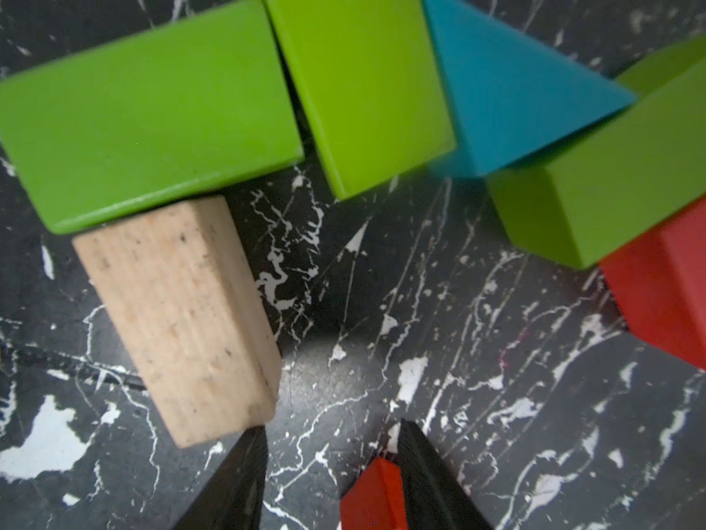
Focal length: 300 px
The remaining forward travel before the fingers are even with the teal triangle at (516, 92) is 0.5 in.
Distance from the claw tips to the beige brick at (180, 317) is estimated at 2.3 in.
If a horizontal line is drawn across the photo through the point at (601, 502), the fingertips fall above it.
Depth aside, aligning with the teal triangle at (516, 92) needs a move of 1.6 in right and 3.6 in up.
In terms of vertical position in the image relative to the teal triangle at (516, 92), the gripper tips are further down.
